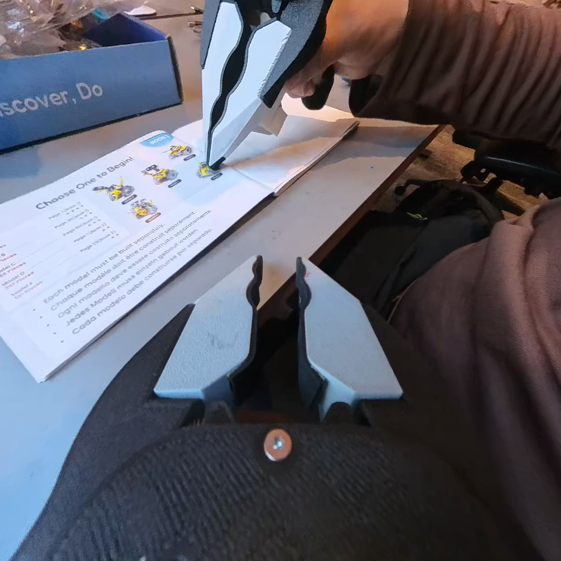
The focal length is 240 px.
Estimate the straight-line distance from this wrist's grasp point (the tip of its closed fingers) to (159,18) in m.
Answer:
0.66

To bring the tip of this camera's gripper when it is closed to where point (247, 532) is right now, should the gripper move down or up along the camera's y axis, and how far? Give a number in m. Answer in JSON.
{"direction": "down", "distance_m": 0.057}

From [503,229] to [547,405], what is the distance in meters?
0.12

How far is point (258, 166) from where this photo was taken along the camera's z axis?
223 mm

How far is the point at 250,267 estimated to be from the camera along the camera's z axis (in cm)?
11.8

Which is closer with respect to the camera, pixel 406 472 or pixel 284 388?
pixel 406 472

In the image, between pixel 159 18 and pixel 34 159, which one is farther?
pixel 159 18

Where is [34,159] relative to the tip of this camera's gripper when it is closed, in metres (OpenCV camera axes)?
(-0.210, -0.088, 0.049)

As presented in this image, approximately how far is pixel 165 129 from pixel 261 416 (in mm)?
285

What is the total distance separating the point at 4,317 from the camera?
127 millimetres

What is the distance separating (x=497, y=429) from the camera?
0.12m

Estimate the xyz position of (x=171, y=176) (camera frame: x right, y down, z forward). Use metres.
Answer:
(-0.094, -0.090, 0.205)

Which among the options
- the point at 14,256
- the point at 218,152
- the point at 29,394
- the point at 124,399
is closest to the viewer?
the point at 124,399

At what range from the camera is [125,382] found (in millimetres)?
66

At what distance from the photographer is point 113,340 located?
12.7 centimetres

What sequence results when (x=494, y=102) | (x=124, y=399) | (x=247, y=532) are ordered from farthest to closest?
1. (x=494, y=102)
2. (x=124, y=399)
3. (x=247, y=532)

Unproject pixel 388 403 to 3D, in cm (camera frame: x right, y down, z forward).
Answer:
(2.8, 3.2, 6.1)

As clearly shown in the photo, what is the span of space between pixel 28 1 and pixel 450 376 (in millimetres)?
413

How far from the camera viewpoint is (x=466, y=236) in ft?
1.00

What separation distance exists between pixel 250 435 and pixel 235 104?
202mm

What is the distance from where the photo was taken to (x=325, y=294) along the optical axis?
0.10 m

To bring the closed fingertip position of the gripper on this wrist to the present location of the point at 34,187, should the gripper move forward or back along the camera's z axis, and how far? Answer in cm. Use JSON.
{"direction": "forward", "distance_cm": 3.1}

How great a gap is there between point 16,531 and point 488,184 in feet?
5.09

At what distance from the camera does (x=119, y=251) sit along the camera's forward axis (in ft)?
0.52

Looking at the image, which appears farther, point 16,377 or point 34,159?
point 34,159

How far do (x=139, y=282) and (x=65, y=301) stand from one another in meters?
0.04

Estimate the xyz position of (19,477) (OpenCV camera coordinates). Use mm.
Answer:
(-104, 79, 94)
